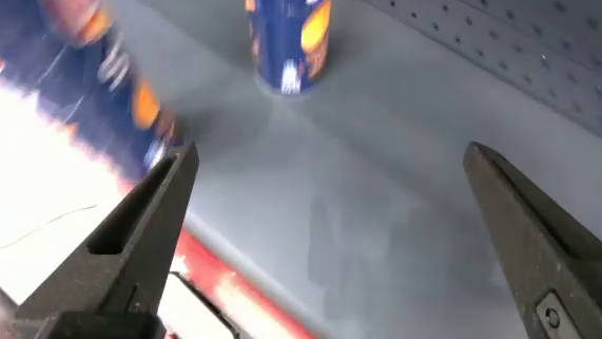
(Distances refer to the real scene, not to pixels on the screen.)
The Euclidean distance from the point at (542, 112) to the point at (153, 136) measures 358mm.
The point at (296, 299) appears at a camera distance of 251mm.
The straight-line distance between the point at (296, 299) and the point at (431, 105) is 218mm.
